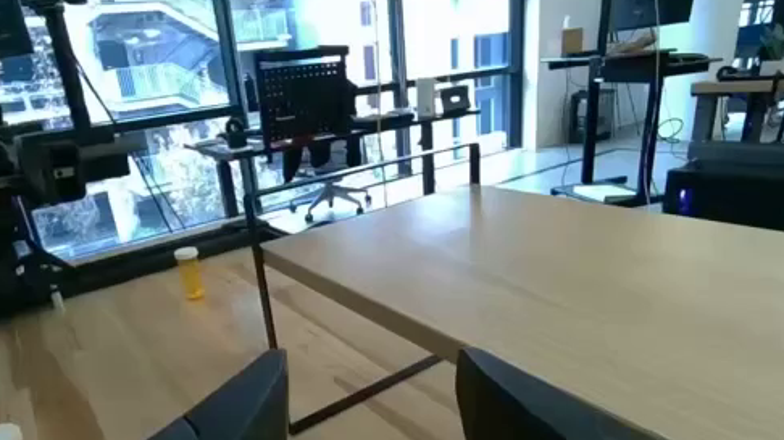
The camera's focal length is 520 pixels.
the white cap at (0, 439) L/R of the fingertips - Left
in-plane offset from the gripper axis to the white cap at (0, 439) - Left by 0.21 m / down by 0.14 m
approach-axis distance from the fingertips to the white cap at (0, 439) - 0.16 m
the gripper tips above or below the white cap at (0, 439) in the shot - Above
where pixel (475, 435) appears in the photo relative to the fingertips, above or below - Below
